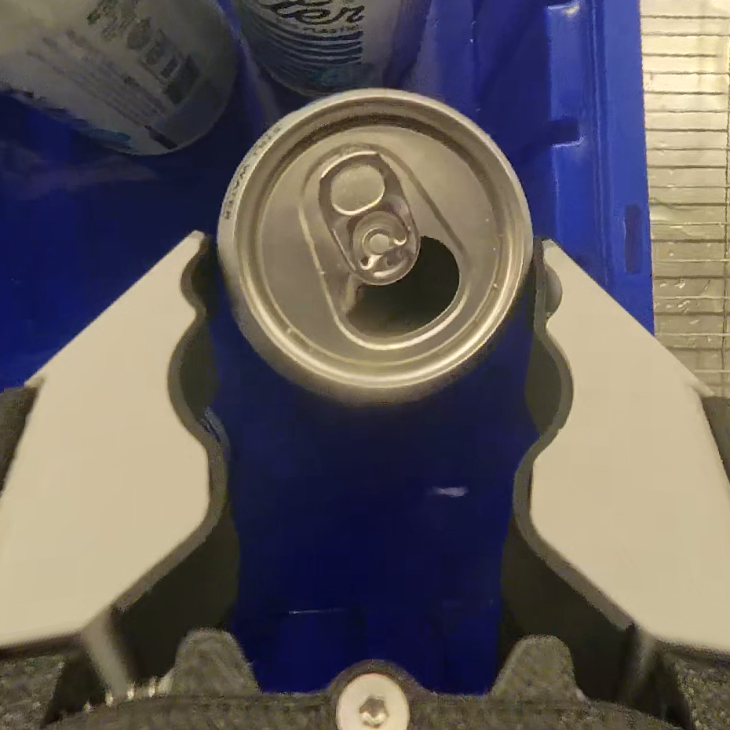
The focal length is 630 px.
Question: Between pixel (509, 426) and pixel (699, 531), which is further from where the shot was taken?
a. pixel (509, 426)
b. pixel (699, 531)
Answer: a.

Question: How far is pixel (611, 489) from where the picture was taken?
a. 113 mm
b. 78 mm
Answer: b.

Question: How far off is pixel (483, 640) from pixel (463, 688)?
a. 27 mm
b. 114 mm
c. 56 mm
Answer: a.

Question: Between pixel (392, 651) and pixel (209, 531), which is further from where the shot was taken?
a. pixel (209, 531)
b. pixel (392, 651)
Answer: b.

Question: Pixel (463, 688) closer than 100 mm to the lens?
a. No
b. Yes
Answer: a.

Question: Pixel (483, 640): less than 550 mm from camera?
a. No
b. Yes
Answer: b.

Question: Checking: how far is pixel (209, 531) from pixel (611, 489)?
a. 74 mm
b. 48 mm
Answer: b.

